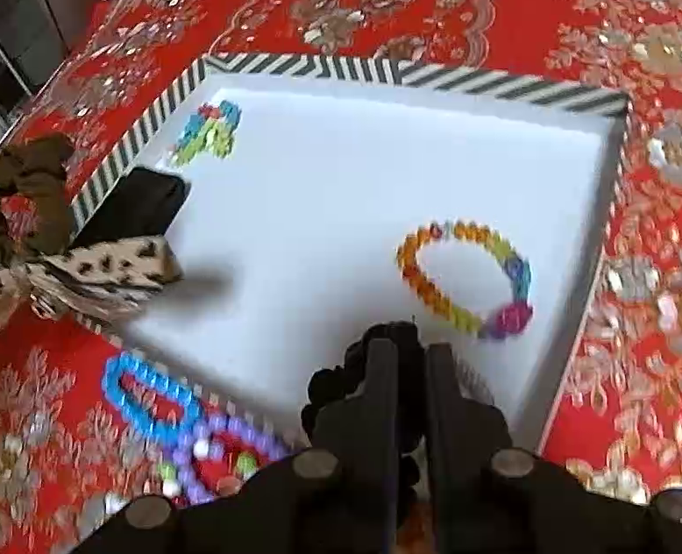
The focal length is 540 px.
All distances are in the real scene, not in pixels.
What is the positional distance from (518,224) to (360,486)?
219mm

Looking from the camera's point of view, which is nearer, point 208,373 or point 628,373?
point 628,373

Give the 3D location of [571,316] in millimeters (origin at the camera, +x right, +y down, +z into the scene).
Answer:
(105, 20, 231)

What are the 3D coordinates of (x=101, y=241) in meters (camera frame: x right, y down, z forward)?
(-0.157, -0.020, 0.327)

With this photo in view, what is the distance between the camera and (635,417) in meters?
0.20

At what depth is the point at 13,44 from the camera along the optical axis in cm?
214.9

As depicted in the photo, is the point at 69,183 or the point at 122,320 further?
the point at 69,183

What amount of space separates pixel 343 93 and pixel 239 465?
0.838 feet

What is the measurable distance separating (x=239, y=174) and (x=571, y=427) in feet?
0.86

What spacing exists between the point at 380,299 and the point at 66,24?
1.44 meters

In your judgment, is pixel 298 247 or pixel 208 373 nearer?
pixel 208 373

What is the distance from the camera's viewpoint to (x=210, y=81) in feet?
1.37

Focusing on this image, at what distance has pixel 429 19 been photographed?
40.5 centimetres

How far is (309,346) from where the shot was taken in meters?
0.27

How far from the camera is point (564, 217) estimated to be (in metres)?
0.26

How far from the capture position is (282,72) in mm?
378

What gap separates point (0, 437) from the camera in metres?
0.31
